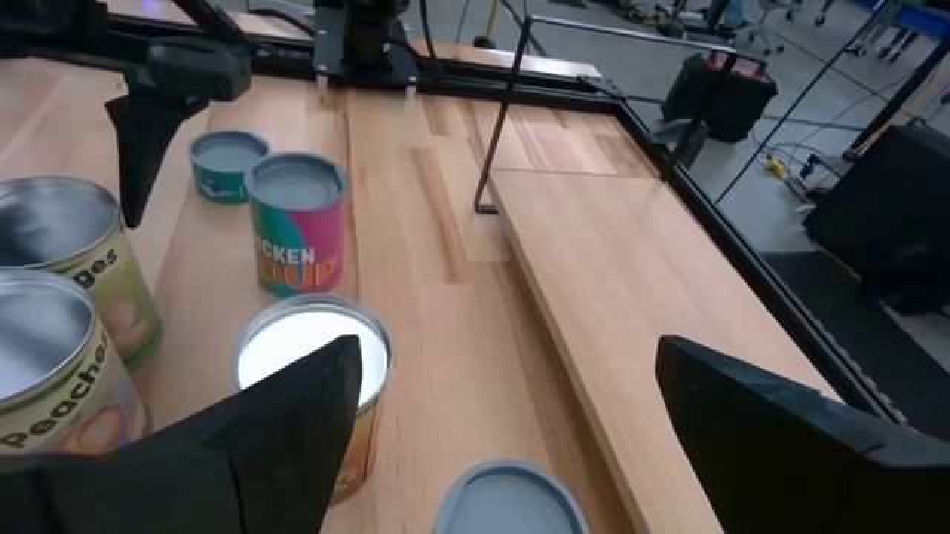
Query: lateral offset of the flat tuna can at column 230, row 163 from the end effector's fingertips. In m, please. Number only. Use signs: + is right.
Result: -0.213
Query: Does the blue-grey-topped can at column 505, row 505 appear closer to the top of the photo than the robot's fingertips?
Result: No.
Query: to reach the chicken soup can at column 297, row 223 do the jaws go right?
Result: No.
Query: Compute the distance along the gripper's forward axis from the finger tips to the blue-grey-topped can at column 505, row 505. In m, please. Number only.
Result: 0.057
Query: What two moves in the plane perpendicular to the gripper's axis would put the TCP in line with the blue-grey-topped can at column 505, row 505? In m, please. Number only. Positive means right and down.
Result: [0.003, 0.106]
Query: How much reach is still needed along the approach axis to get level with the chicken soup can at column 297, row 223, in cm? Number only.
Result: 20.2
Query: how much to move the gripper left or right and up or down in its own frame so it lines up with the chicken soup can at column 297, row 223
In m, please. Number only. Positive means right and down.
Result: [-0.122, 0.024]
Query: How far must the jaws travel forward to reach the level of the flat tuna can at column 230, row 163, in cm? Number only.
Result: 31.0
